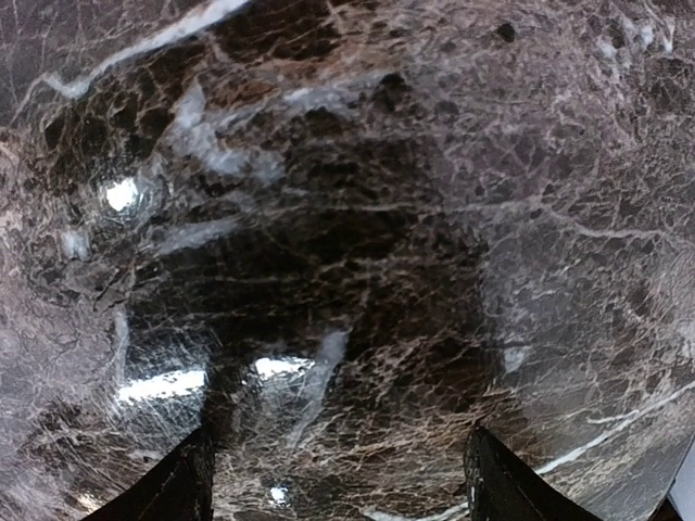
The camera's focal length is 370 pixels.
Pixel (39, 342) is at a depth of 85 mm.
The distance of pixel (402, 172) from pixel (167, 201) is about 48 mm.
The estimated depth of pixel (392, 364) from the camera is 84 mm.
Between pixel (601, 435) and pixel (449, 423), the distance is 64 mm.
